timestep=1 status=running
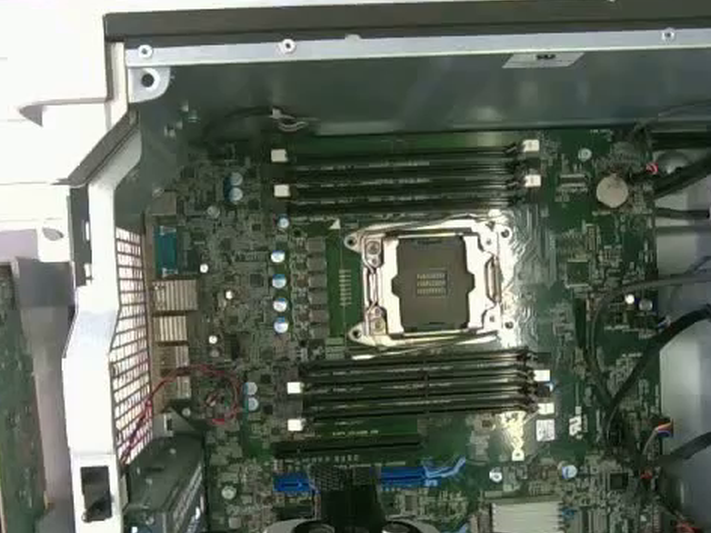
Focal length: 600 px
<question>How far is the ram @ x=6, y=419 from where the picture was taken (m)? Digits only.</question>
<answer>0.294</answer>
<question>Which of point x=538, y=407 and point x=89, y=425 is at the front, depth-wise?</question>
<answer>point x=89, y=425</answer>
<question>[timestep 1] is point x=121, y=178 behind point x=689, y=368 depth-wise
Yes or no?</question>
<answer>No.</answer>
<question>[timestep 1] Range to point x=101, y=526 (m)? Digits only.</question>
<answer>0.198</answer>
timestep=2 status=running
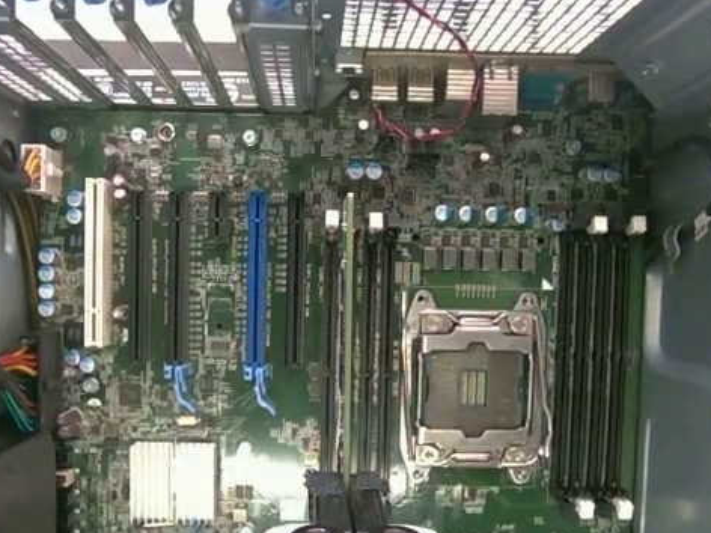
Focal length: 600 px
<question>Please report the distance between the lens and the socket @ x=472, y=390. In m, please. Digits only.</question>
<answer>0.316</answer>
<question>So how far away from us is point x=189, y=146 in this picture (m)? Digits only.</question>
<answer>0.311</answer>
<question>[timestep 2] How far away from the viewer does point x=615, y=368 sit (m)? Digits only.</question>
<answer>0.320</answer>
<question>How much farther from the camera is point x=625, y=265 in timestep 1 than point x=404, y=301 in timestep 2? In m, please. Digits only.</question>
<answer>0.063</answer>
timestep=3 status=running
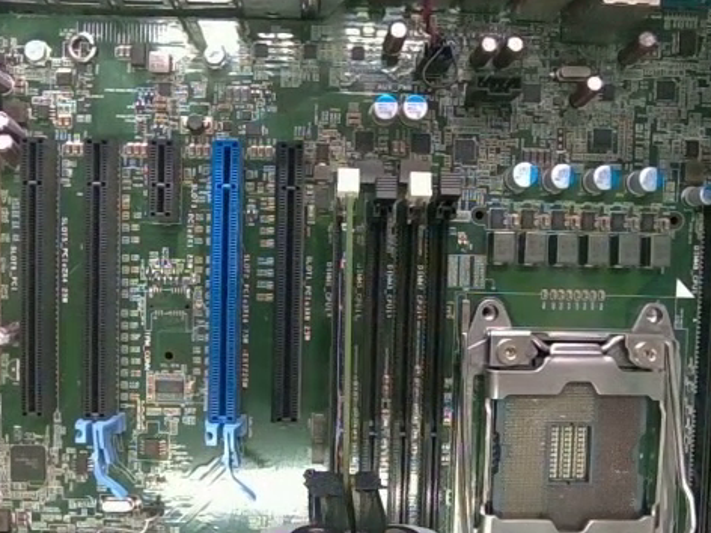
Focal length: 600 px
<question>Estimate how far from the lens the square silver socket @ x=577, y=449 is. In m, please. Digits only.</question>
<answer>0.200</answer>
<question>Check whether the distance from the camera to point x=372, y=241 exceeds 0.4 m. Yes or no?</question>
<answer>No.</answer>
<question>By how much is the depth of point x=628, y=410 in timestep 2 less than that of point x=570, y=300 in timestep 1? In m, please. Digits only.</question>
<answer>0.049</answer>
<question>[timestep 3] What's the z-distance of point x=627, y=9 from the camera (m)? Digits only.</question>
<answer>0.180</answer>
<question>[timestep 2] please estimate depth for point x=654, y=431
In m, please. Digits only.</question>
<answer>0.313</answer>
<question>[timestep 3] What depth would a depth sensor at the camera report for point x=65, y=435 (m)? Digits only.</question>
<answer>0.190</answer>
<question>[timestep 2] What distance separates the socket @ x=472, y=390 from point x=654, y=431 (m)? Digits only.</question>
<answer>0.097</answer>
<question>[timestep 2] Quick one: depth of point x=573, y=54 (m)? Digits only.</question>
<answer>0.288</answer>
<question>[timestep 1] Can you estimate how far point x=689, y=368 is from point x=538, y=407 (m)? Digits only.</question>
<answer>0.103</answer>
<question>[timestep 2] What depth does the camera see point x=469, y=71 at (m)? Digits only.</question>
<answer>0.294</answer>
